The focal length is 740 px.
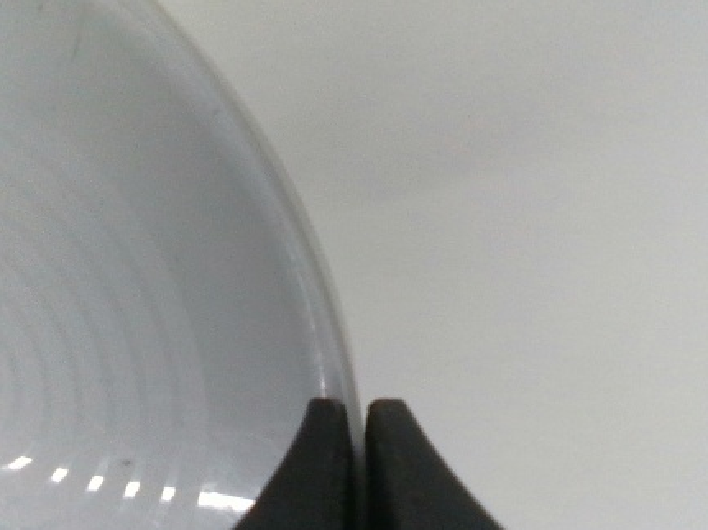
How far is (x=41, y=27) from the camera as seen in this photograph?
0.13 meters

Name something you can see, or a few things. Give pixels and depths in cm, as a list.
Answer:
- grey bowl (2,299): 14.0 cm

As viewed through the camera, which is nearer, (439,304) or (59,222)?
(59,222)

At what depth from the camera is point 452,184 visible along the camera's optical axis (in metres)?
0.24

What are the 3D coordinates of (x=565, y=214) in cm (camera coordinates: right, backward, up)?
(6.6, -23.5, 1.6)

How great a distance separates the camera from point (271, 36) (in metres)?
0.25

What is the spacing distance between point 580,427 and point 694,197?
0.08 meters

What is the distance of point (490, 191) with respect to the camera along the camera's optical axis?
0.24 m

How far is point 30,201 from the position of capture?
0.13 metres

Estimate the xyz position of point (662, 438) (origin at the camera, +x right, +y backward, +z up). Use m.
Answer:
(0.094, -0.234, -0.053)

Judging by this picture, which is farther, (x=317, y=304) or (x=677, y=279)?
(x=317, y=304)

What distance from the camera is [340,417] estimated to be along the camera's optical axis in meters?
0.11

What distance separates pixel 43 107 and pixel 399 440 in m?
0.09

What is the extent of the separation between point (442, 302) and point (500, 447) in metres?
0.05

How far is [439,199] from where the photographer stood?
0.798ft

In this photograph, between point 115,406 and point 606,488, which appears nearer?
point 115,406

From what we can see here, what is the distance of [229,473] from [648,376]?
0.484ft

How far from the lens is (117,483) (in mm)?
144
